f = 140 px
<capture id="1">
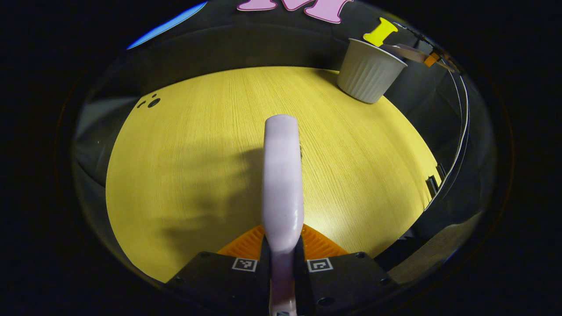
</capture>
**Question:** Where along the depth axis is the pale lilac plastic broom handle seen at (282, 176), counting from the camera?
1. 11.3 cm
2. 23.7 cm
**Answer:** 1. 11.3 cm

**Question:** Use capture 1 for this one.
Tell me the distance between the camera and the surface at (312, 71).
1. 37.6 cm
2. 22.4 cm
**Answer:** 1. 37.6 cm

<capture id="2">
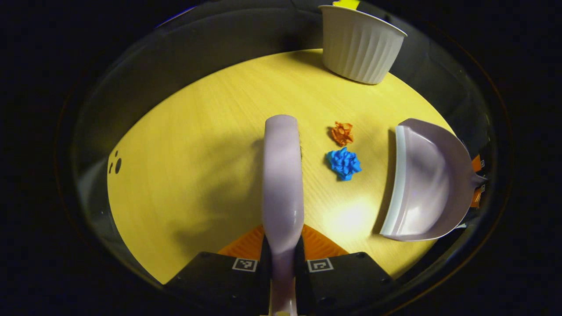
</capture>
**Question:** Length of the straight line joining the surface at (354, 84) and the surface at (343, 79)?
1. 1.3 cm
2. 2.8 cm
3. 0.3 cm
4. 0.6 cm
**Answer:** 2. 2.8 cm

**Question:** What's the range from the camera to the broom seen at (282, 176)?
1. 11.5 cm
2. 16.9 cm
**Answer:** 1. 11.5 cm

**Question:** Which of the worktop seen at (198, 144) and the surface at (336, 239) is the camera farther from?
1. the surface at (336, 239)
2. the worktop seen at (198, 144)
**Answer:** 2. the worktop seen at (198, 144)

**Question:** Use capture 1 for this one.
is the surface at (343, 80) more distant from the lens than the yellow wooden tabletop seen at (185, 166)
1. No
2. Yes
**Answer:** 2. Yes

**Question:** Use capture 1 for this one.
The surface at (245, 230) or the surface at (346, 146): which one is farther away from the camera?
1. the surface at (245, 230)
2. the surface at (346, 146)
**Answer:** 2. the surface at (346, 146)

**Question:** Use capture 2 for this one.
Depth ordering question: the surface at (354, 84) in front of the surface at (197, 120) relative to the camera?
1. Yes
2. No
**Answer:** 2. No

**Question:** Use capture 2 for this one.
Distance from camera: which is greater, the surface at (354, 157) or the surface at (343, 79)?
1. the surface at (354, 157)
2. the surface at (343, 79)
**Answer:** 2. the surface at (343, 79)

